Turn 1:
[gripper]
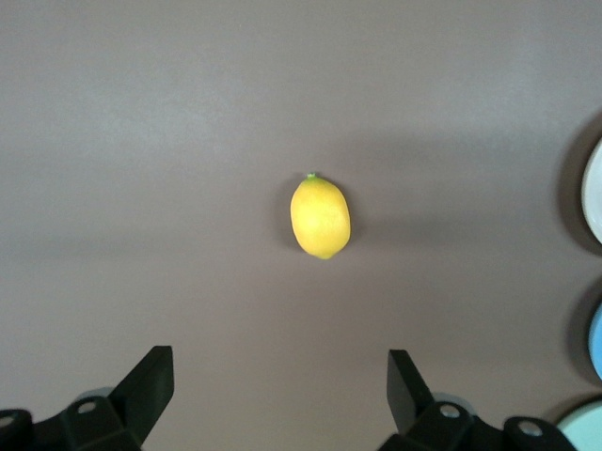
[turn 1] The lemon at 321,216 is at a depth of 37 centimetres.
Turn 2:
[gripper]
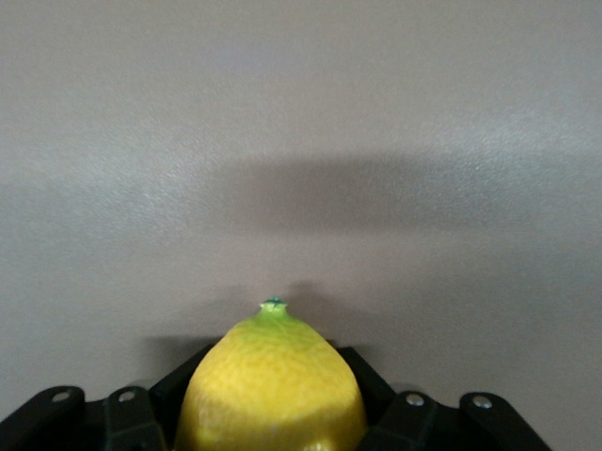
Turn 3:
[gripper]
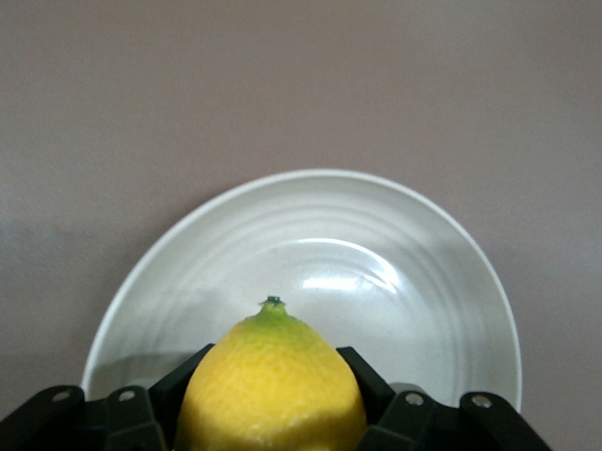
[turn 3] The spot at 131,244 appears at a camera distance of 16 centimetres.
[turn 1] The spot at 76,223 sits 43 centimetres from the camera.
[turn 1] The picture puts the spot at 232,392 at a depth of 49 centimetres.
